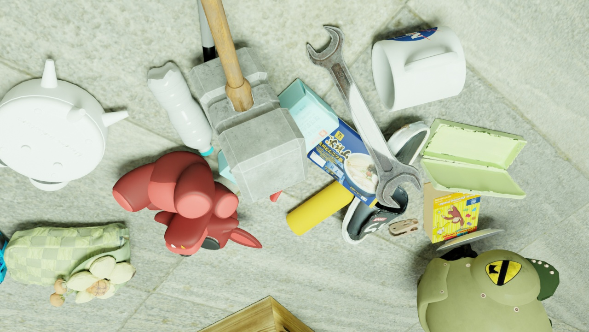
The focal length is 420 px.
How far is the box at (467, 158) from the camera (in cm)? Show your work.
Endpoints: (434, 120), (524, 196)
True span ≈ 19.3 cm
Span in the image = √((524 - 434)² + (196 - 120)²) = 118 px
Depth = focal length × true span / span in the image = 420 × 19.3 / 118 = 68.7 cm
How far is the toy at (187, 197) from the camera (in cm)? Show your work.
Endpoints: (171, 152), (255, 248)
True span ≈ 18.8 cm
Span in the image = √((255 - 171)² + (248 - 152)²) = 128 px
Depth = focal length × true span / span in the image = 420 × 18.8 / 128 = 61.7 cm
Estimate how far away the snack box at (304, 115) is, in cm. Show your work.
Endpoints: (232, 183), (321, 98)
True span ≈ 17.6 cm
Span in the image = √((321 - 232)² + (183 - 98)²) = 123 px
Depth = focal length × true span / span in the image = 420 × 17.6 / 123 = 60.1 cm
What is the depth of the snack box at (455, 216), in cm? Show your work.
Endpoints: (431, 183), (431, 242)
True span ≈ 10.8 cm
Span in the image = 242 - 183 = 59 px
Depth = focal length × true span / span in the image = 420 × 10.8 / 59 = 76.9 cm
